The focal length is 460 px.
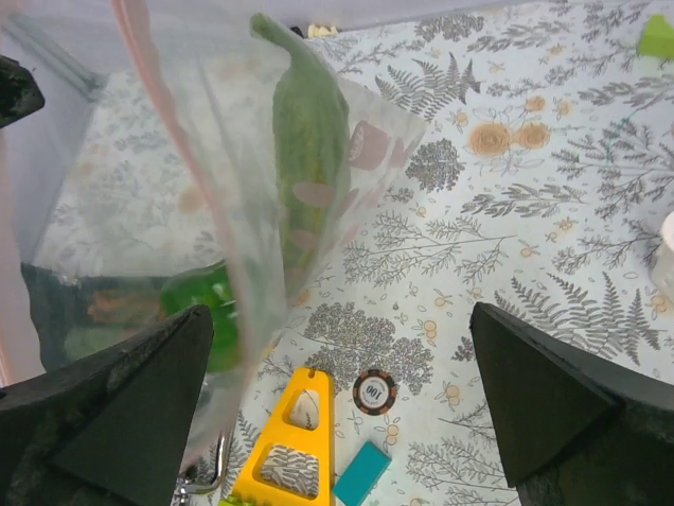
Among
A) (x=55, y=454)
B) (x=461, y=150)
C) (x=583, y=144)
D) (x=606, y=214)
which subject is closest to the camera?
(x=55, y=454)

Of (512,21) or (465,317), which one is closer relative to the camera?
(465,317)

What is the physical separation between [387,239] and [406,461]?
0.674 feet

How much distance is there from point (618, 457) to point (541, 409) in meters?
0.027

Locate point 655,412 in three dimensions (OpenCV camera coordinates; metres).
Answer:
(0.045, 0.022, 0.063)

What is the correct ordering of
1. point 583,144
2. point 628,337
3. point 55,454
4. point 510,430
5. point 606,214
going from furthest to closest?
point 583,144 → point 606,214 → point 628,337 → point 510,430 → point 55,454

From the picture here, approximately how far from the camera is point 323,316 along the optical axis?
1.487 ft

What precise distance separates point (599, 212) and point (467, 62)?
226 mm

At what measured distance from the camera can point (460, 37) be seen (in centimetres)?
52.7

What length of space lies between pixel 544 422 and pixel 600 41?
0.498 m

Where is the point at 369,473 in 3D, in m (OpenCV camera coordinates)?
(0.027, 0.183, 0.376)

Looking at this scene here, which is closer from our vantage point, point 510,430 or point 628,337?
point 510,430

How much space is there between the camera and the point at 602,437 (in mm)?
74

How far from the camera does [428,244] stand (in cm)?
44.4

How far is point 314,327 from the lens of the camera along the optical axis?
453mm

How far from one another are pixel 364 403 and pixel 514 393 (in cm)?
30.9

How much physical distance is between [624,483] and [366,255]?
397mm

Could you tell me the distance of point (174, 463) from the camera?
0.388ft

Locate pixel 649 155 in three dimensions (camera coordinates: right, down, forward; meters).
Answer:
(0.278, -0.087, 0.402)

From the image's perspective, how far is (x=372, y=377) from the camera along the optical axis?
1.348ft

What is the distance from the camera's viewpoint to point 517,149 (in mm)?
449

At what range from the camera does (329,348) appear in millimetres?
439
